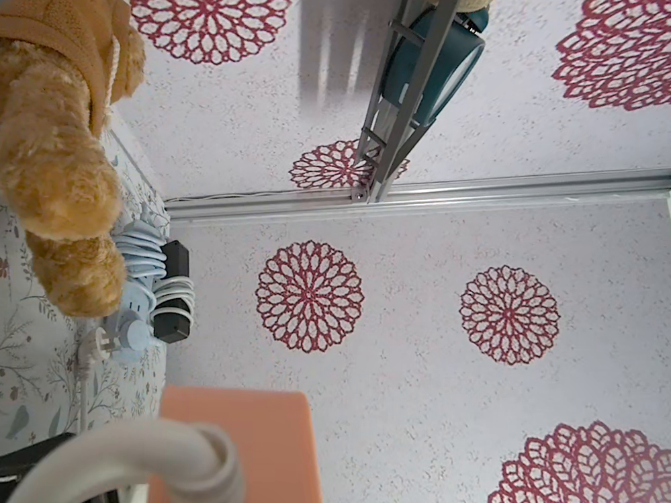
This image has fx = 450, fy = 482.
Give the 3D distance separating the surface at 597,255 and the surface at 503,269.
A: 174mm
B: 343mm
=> A
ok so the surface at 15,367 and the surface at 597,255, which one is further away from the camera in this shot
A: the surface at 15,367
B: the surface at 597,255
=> B
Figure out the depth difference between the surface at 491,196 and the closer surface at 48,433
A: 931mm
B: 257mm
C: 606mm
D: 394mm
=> C
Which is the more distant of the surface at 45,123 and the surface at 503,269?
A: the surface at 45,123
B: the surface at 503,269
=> B
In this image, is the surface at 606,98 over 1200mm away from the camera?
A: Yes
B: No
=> B
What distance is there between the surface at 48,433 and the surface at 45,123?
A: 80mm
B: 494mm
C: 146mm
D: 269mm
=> D
